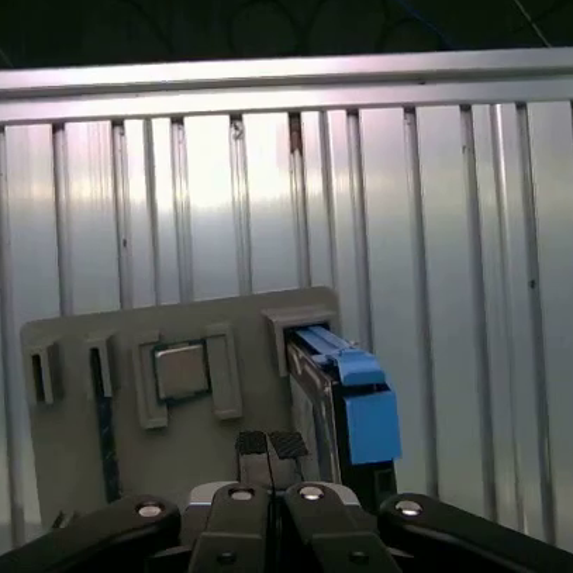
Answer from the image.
Question: For this image, determine the depth of the disk.
Answer: Around 21.6 cm

Question: For this image, determine the depth of the small chip.
Answer: Around 35.6 cm

Question: For this image, determine the depth of the tray.
Answer: Around 36.0 cm

Question: What gripper opening do I need for the small chip?
Answer: Around 3.2 cm

